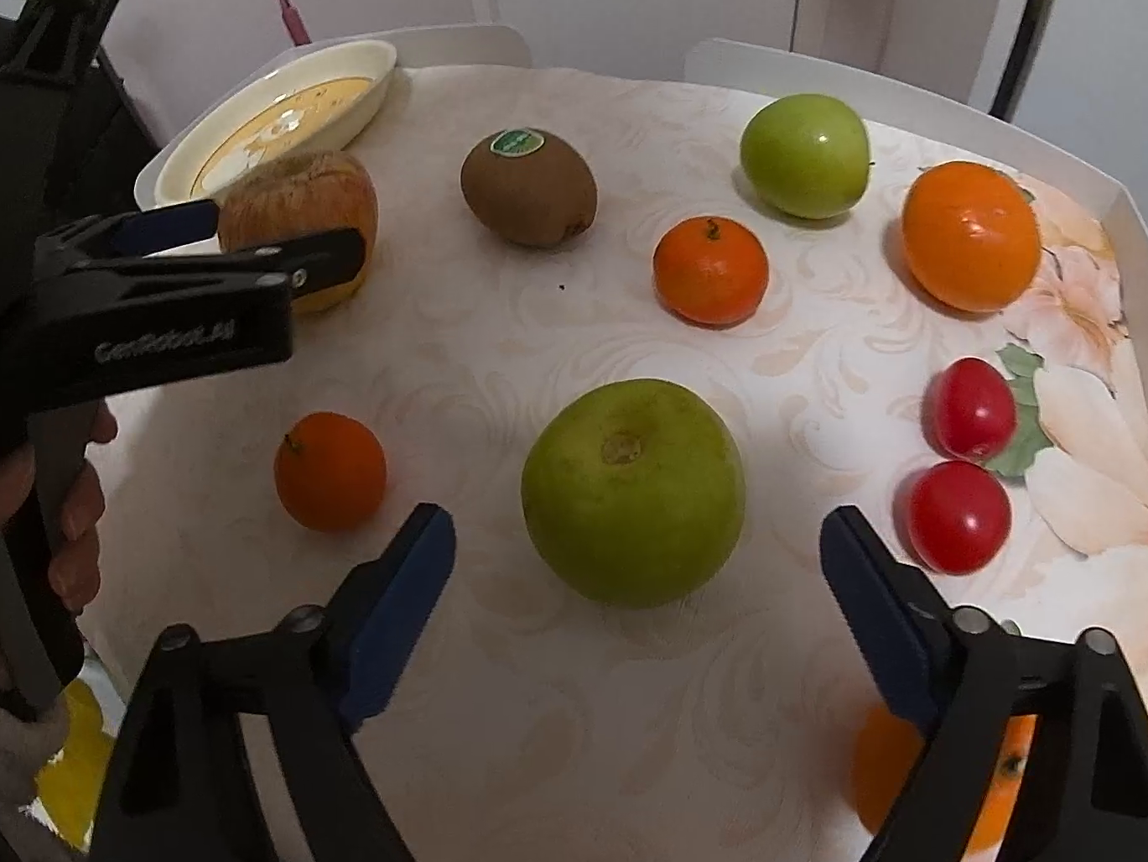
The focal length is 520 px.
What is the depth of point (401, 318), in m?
0.18
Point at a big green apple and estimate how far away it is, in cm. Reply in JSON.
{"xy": [633, 491], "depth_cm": 9.5}
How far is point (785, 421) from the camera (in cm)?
15.4
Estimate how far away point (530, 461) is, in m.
0.11
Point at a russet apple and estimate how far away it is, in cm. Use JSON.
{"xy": [302, 214], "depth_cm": 14.5}
